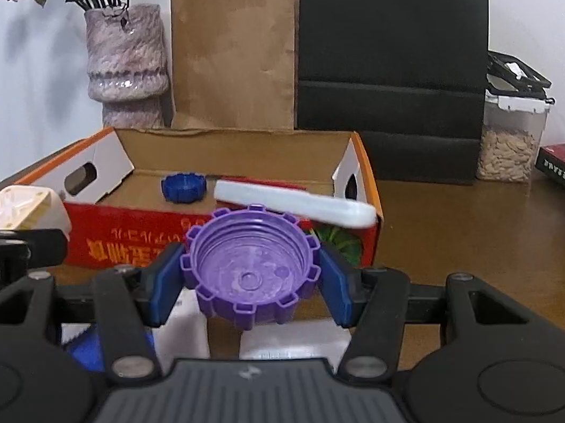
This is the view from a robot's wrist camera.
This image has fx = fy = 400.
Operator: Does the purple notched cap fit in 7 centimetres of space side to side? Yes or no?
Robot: Yes.
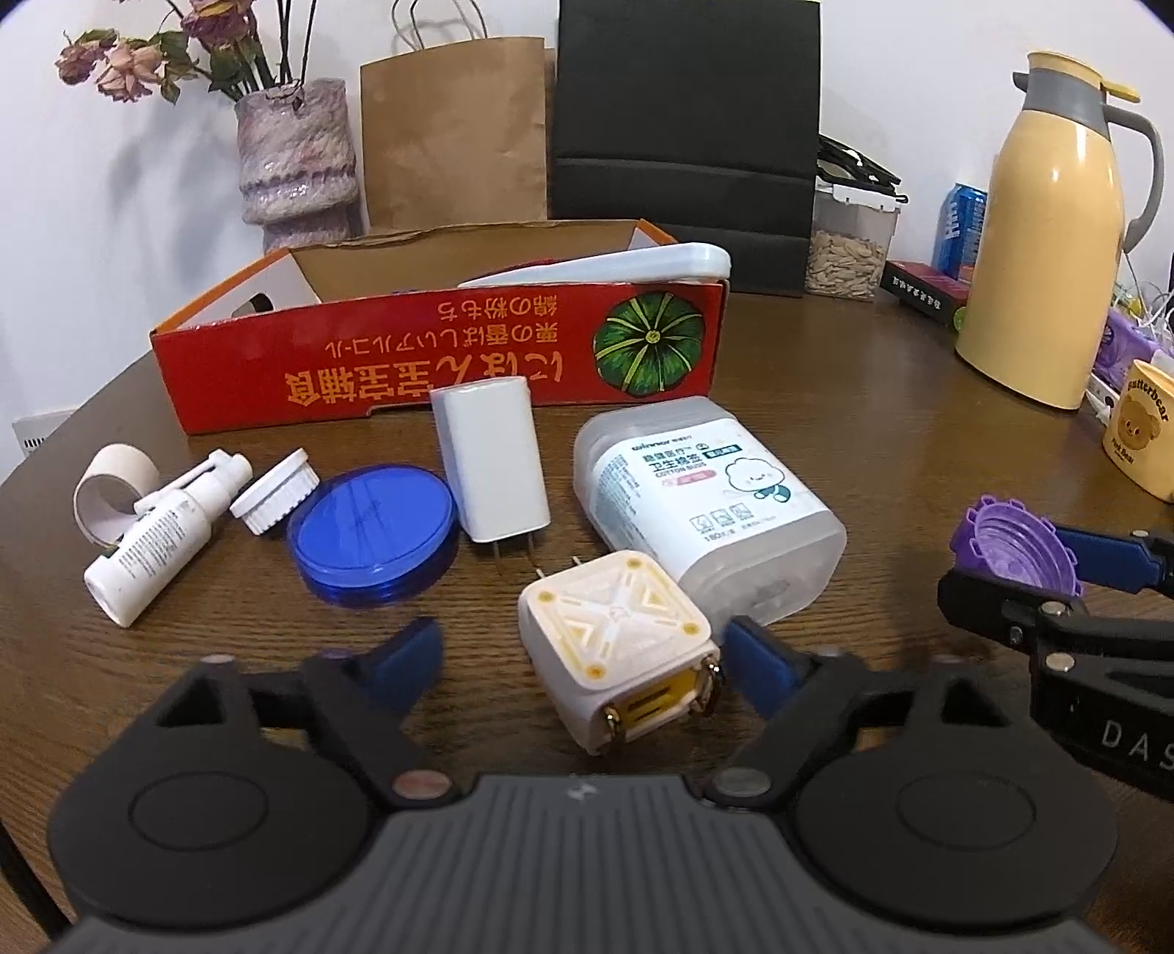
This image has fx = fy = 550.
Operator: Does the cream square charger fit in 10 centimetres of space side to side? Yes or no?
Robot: Yes.
